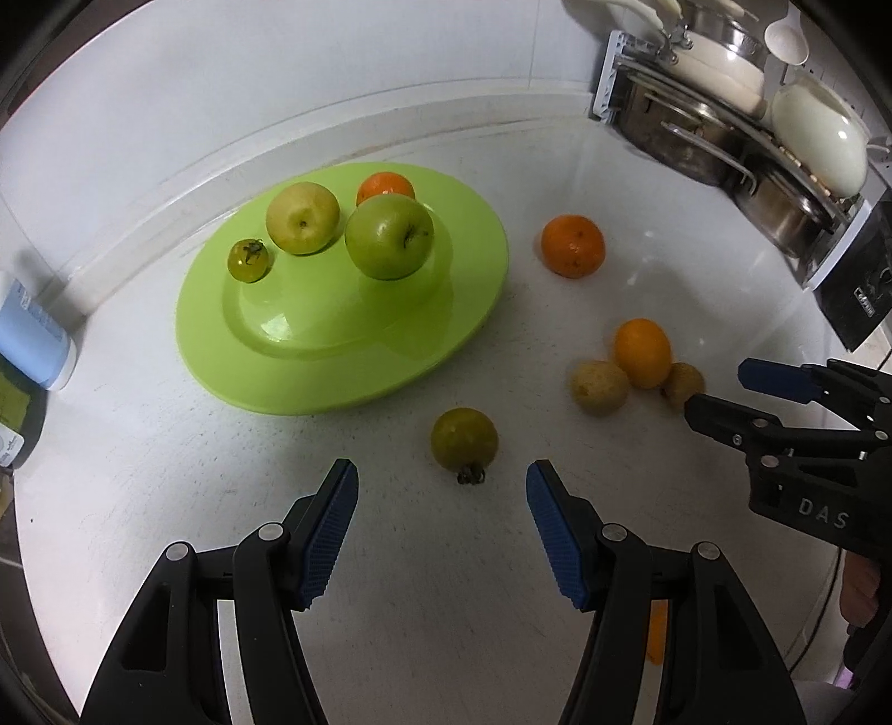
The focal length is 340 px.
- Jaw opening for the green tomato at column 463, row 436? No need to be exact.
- ~0.03 meters.
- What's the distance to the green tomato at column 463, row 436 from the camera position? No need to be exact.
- ~0.14 meters.
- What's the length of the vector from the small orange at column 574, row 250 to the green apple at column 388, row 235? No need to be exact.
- ~0.11 meters.
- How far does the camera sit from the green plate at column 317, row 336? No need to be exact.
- ~0.18 meters.
